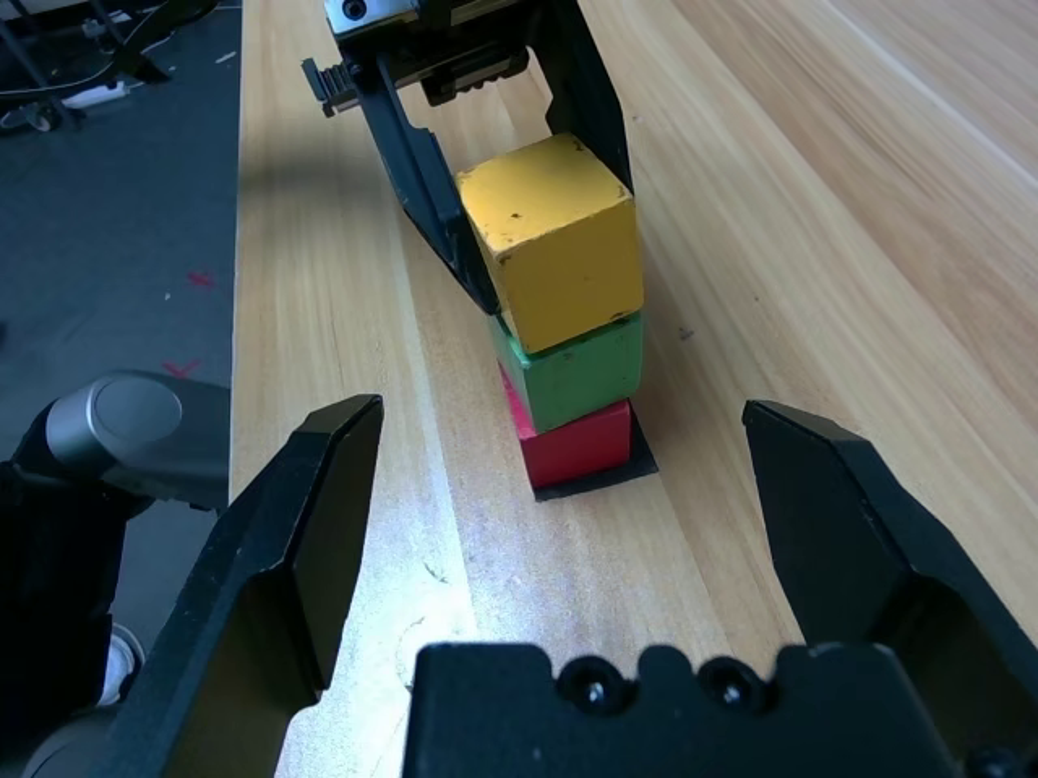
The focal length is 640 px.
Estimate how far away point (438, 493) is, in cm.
25.9
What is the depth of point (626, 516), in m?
0.24
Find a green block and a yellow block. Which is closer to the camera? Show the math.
Green block: pixel (563, 381), depth ≈ 20.4 cm
Yellow block: pixel (549, 211), depth ≈ 17.1 cm
Comparison: 17.1 < 20.4
Answer: yellow block
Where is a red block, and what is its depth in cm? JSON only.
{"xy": [592, 444], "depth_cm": 23.4}
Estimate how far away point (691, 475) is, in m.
0.25
